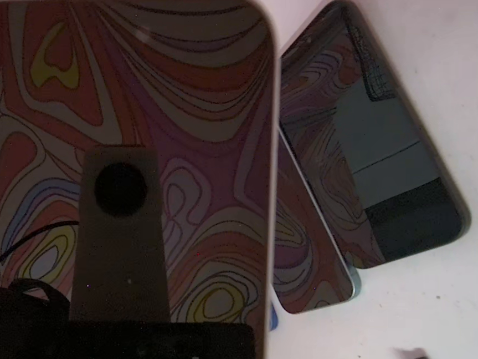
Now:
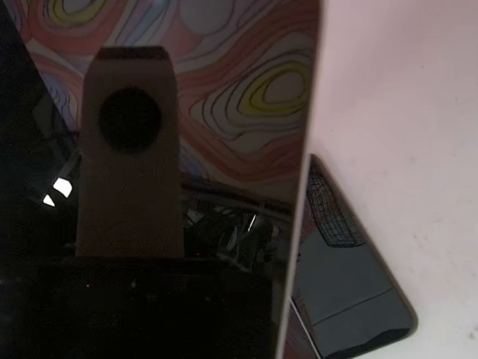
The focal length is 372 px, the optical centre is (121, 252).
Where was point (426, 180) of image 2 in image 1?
out of view
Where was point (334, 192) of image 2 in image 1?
[374, 54]
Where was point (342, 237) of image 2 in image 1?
[380, 117]
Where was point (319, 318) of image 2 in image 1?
[345, 218]
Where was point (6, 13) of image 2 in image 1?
moved
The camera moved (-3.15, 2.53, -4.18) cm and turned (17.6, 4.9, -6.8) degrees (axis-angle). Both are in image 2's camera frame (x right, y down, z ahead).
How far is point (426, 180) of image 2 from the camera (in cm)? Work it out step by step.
In image 1: out of view, so can't triangulate
Depth ≈ 24.5 cm
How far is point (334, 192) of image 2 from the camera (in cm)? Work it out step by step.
In image 1: (374, 54)
Lens distortion: small, but non-square pixels can throw off triangulation
Depth ≈ 29.4 cm
